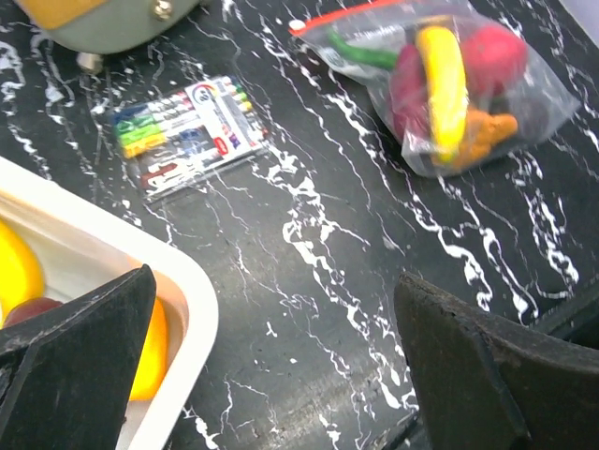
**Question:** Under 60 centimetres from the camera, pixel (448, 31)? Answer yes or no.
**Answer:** yes

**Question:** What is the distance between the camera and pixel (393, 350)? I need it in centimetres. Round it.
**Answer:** Around 39 centimetres.

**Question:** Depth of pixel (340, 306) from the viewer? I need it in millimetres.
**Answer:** Its depth is about 396 millimetres.

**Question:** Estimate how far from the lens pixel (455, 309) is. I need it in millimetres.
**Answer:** Somewhere near 104 millimetres.

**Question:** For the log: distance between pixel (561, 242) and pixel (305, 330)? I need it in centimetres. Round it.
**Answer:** About 31 centimetres apart.

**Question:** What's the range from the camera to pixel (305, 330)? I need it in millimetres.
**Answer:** Looks like 381 millimetres.

